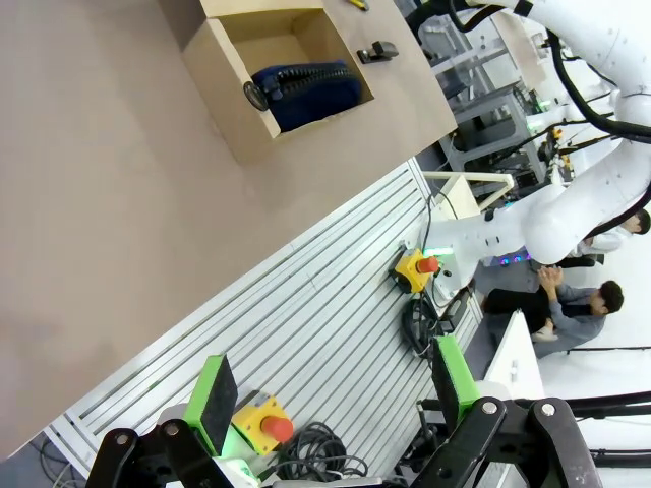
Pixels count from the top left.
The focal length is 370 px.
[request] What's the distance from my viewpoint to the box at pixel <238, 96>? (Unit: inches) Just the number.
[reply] 16.3
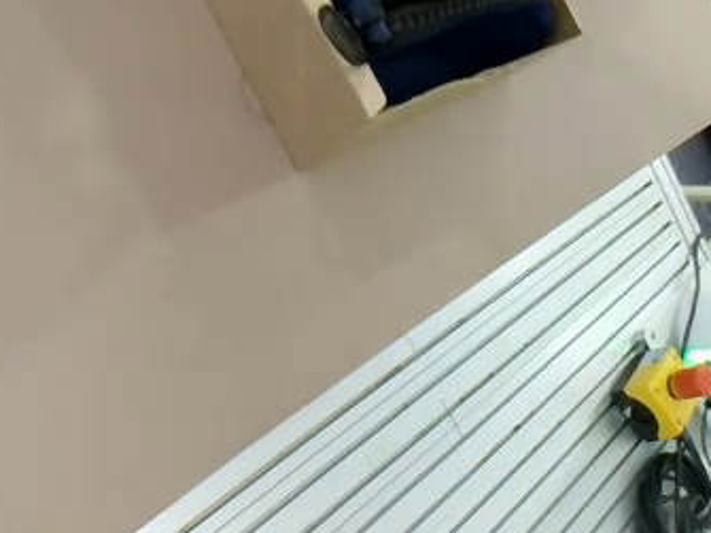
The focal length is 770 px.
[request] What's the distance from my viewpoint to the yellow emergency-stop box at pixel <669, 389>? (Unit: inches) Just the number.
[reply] 30.6
